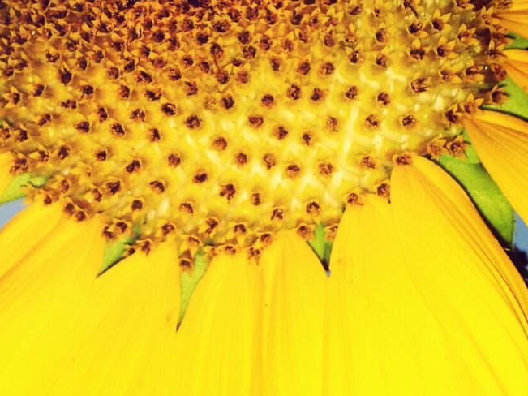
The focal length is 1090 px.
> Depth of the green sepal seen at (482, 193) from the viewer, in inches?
6.9 inches.
